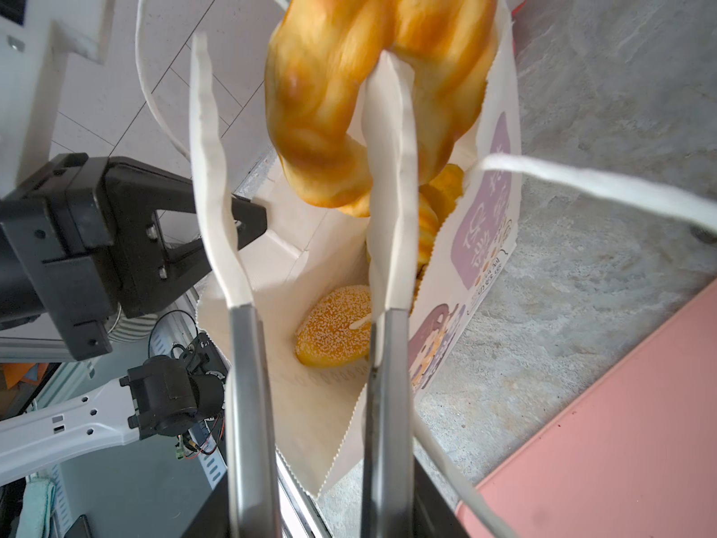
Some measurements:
**Question:** Work out how far the spot at pixel (x=677, y=423) is from the camera's viewpoint.
**Answer:** Approximately 29.7 cm.

**Question:** Work out how far the spot at pixel (x=470, y=71) is from the camera's viewpoint.
**Answer:** Approximately 12.4 cm.

**Question:** Work out how far the spot at pixel (x=681, y=335) is from the camera's viewpoint.
**Answer:** Approximately 31.2 cm.

**Question:** Work out how far the spot at pixel (x=647, y=165) is from the camera's viewpoint.
**Answer:** Approximately 35.9 cm.

